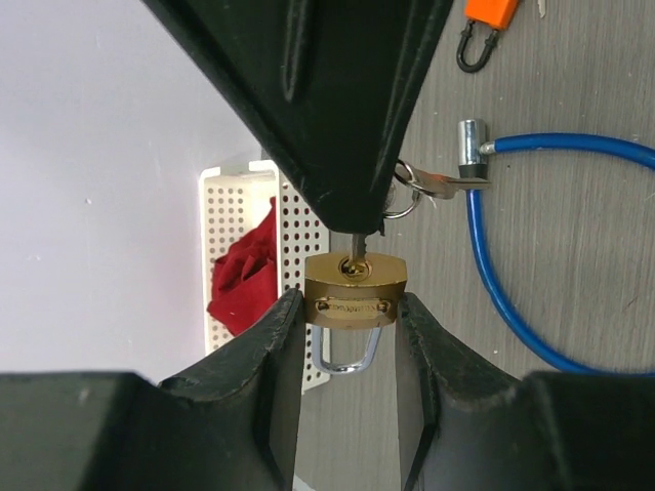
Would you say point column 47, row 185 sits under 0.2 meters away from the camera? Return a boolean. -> False
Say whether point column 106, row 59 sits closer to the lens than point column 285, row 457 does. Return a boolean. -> False
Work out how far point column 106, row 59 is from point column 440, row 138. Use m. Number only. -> 0.433
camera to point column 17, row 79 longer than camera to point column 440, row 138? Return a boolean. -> True
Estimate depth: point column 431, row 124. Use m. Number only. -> 0.436
